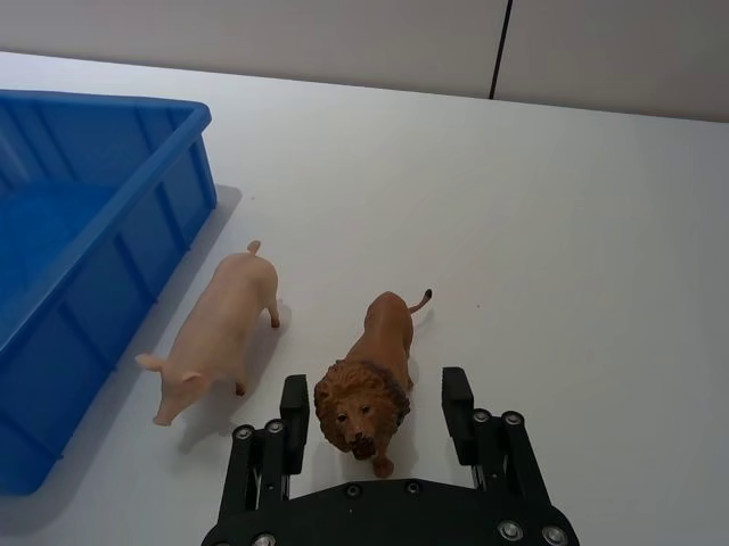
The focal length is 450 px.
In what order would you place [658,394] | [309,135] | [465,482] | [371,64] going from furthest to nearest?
[371,64]
[309,135]
[658,394]
[465,482]

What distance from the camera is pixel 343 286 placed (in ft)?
0.903

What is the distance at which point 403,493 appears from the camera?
0.370 feet

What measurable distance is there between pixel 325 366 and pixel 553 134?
30.3 centimetres

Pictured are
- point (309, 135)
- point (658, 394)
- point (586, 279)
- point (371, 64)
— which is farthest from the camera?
point (371, 64)

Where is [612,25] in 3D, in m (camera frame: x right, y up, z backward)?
(0.223, 0.219, -0.392)

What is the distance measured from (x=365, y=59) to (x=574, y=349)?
1.197 ft

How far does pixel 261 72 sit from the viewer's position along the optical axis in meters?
0.502

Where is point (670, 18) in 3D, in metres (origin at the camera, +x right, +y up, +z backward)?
(0.264, 0.217, -0.378)

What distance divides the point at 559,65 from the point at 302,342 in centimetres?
37.0

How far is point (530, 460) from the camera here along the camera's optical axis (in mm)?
135

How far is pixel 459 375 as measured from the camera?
165mm

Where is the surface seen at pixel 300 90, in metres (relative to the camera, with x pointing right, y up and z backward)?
(-0.063, 0.193, -0.471)

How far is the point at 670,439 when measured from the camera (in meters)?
0.207

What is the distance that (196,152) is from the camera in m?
0.290

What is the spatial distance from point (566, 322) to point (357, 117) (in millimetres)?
275

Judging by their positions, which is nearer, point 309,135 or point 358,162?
point 358,162

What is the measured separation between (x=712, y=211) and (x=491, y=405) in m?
0.236

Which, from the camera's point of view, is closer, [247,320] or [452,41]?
[247,320]

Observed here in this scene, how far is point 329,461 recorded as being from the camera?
0.670 feet

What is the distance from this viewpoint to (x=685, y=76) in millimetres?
403

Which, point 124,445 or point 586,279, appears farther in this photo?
point 586,279

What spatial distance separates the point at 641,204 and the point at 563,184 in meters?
0.055
